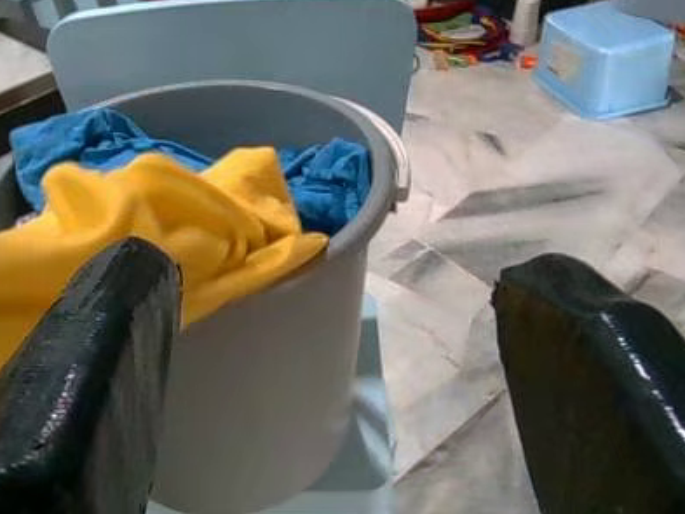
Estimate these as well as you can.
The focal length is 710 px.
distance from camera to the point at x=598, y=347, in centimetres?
about 8 cm
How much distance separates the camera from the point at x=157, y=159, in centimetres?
about 35 cm
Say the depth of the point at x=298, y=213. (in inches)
about 22 in
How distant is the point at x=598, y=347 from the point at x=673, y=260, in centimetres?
about 137 cm
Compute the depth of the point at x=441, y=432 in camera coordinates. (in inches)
about 41 in
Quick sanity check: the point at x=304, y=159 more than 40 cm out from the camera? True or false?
true
